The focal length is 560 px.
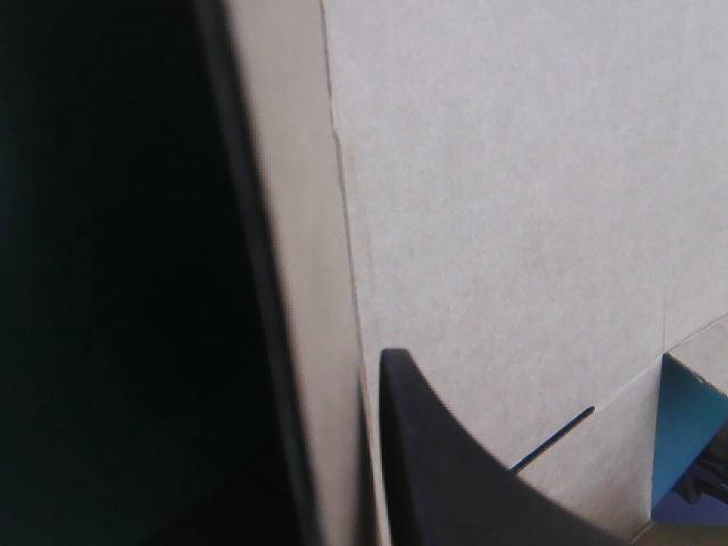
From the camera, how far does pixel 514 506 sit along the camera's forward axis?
65mm

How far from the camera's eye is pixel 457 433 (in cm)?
8.4

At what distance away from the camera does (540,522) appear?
0.06m

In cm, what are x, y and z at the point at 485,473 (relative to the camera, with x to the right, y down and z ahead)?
(1.6, 2.9, 7.2)

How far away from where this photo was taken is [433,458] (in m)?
0.08

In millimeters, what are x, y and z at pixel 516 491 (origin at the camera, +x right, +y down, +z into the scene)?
(19, 30, 68)

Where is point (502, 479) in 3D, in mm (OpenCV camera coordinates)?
(18, 29, 71)

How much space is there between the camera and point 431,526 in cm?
6.1

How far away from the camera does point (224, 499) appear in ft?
0.22

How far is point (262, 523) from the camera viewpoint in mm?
62

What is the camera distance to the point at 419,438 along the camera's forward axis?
3.23 inches

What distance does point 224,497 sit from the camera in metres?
0.07
